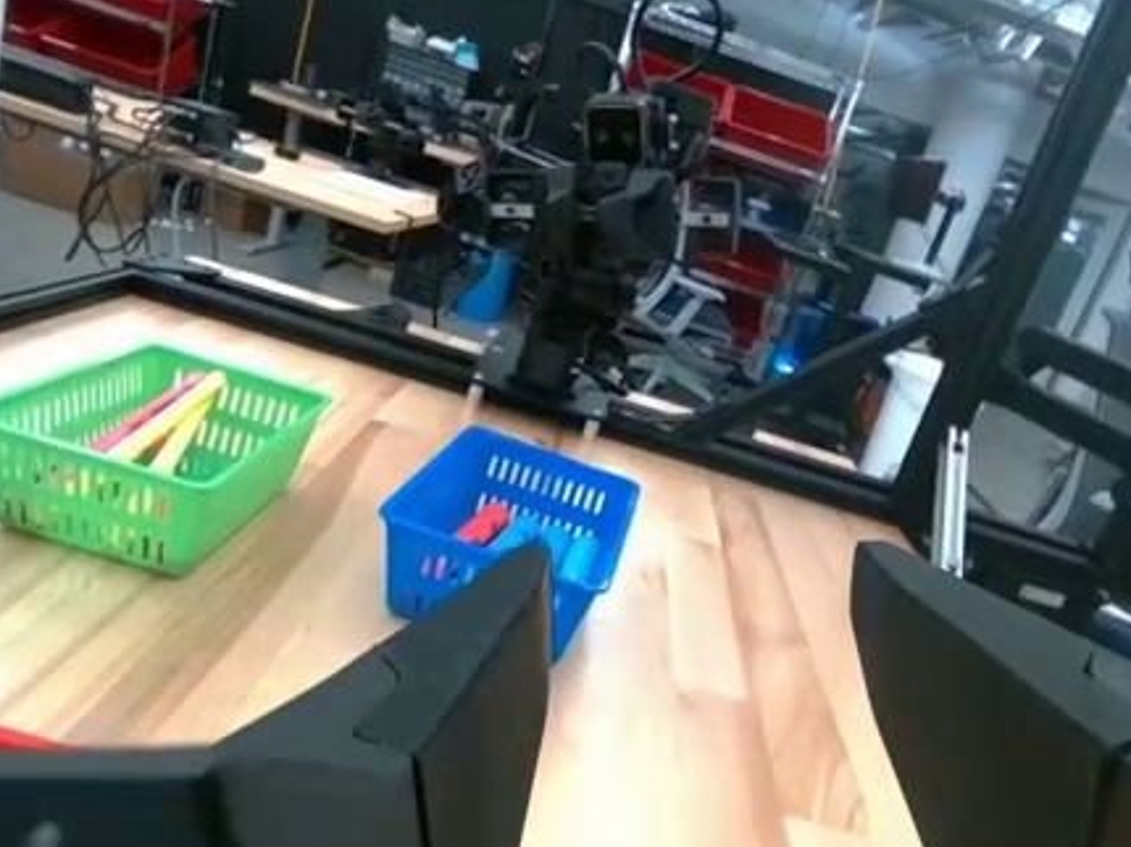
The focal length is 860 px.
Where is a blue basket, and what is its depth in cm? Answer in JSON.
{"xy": [487, 469], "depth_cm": 54.0}
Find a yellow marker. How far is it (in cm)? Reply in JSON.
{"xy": [201, 393], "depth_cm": 48.4}
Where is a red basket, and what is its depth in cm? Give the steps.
Location: (114, 48)
Edge pixels: (39, 38), (199, 68)
Size in pixels = √((199 − 39)² + (68 − 38)²) = 163 px
Real size ≈ 89.4 cm
Depth = focal length × real size / size in pixels = 860 × 89.4 / 163 = 471.7 cm
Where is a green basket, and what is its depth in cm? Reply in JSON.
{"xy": [148, 519], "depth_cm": 38.0}
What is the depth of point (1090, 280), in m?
4.550
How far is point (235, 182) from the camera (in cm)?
192.5
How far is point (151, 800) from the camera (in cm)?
3.5
